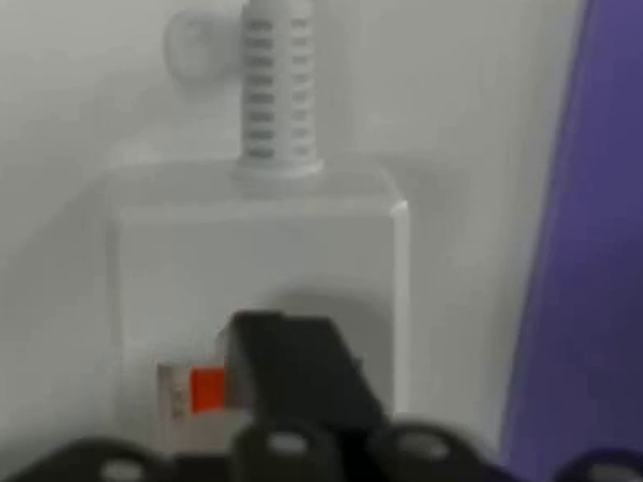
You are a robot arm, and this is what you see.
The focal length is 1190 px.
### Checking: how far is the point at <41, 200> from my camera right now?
223mm

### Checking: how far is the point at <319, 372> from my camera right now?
150mm

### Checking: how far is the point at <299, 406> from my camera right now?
141mm

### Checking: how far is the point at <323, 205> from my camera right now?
191mm

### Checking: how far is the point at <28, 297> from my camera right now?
227mm

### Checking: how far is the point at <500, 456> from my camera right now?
249mm

